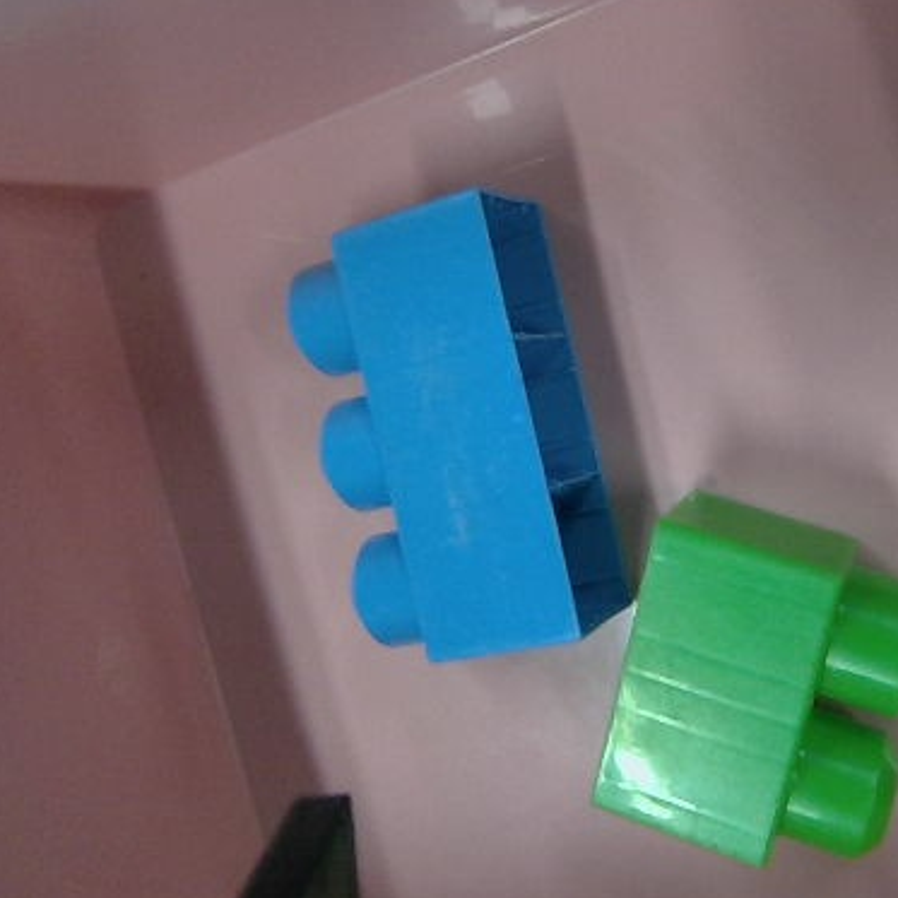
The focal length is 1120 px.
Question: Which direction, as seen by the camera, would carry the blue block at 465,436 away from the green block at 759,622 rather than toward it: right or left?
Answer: left

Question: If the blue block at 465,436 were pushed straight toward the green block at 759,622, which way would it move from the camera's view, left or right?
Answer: right

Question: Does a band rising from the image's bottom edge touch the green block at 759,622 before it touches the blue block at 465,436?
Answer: yes

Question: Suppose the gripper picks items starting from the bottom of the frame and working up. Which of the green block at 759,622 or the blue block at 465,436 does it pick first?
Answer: the green block

